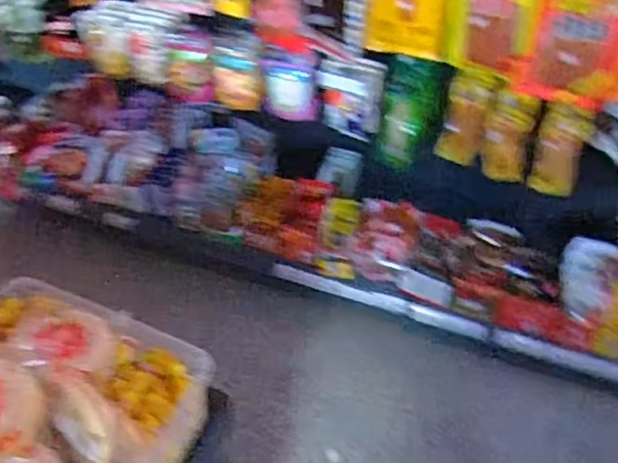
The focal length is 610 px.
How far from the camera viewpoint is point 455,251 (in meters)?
1.51

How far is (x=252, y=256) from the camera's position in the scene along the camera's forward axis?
1690 millimetres

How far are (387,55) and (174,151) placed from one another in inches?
27.55

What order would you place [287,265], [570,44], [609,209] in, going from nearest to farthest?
[570,44] → [609,209] → [287,265]

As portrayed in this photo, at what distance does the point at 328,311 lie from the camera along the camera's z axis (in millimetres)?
1659

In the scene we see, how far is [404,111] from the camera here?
4.549ft

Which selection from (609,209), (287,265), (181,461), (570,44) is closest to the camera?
(181,461)

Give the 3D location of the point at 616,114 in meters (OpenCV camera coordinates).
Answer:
(0.635, -0.242, 1.238)

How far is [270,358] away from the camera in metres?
1.65

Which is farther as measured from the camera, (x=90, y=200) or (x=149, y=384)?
(x=90, y=200)

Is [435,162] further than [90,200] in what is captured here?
No

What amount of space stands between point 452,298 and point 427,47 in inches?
24.47

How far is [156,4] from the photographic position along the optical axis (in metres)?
1.45

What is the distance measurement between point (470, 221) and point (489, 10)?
51.7 centimetres

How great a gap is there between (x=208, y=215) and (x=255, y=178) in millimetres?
168

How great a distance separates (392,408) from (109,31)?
3.933 ft

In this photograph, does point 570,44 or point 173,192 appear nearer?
point 570,44

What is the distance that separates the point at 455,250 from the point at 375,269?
20.8 centimetres

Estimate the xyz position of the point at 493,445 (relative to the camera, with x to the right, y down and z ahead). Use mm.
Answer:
(453, 527, 1481)

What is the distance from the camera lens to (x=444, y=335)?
1.58 metres

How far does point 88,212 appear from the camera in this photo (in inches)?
70.11

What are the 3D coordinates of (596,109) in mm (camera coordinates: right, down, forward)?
(603, -255, 1256)

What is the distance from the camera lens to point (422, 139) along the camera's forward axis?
145.2 cm
